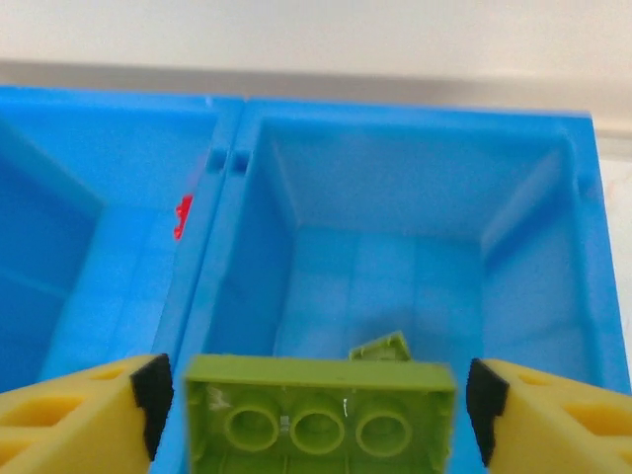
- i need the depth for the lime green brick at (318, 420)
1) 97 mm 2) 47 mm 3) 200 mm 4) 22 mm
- 1
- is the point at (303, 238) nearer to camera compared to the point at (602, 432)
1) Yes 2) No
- 2
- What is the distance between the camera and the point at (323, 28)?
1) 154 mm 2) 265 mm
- 2
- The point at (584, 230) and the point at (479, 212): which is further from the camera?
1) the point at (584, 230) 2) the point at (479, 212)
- 2
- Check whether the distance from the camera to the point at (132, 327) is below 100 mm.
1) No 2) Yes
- 1
